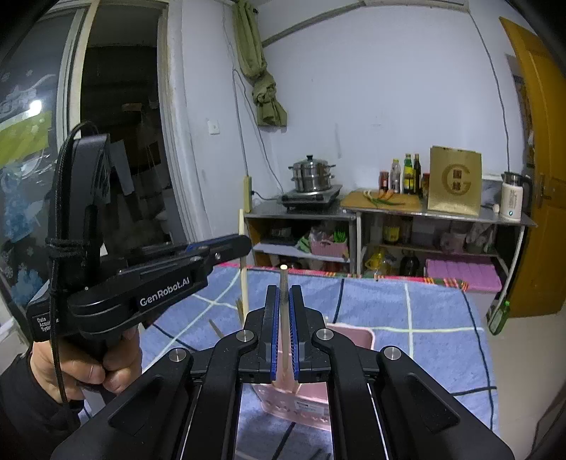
- Please report the distance between the lens and the point at (212, 236). (in m)
- 1.27m
- Please report the distance between the lens and the point at (426, 101). (in m)
- 0.97m
- Please report the distance between the lens and the point at (414, 342). (in m)
- 0.33m
- Please report the distance between the lens and the point at (280, 72). (in m)
- 1.35m
- Please report the distance between the lens and the point at (393, 268). (in m)
- 1.42m
